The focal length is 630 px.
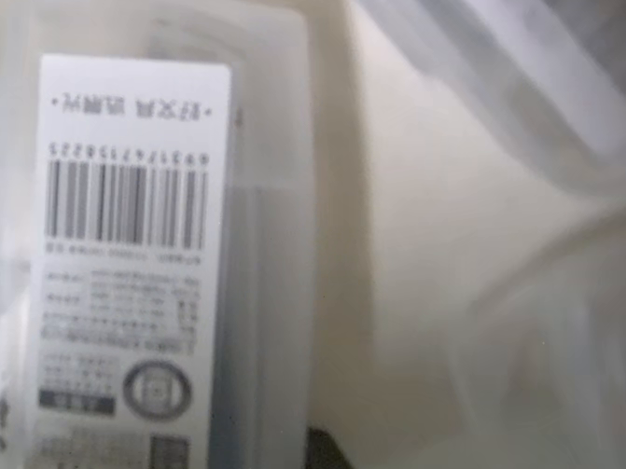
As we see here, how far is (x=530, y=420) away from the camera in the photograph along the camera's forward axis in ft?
0.36

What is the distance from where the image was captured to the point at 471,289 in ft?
0.34

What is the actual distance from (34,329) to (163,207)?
0.068 ft

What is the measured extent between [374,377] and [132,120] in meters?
0.05

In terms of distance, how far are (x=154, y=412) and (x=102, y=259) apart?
18 millimetres

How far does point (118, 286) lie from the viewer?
0.07 m

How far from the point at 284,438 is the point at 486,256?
37mm

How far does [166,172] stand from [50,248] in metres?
0.02

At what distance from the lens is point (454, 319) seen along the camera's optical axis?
0.10 meters

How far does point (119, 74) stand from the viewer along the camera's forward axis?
68mm

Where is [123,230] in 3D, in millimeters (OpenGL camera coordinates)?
(-22, 0, -72)

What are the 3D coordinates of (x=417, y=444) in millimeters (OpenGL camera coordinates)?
(13, -28, -108)

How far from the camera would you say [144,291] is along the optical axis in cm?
7.3

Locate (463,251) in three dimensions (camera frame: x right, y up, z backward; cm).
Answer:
(1.9, -0.1, -10.1)

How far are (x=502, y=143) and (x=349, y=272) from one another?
0.03m

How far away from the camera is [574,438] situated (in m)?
0.11

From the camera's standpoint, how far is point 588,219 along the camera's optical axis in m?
0.10

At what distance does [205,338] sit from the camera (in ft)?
0.25
